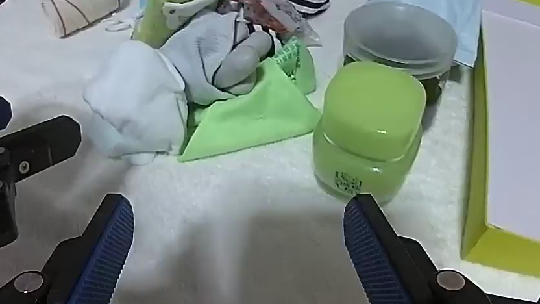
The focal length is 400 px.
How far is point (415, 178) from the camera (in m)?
0.208
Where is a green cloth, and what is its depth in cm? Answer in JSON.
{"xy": [275, 111], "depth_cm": 23.3}
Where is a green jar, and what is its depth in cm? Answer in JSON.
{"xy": [368, 131], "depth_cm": 16.7}
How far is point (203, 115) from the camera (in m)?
0.241
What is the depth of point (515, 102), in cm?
23.9
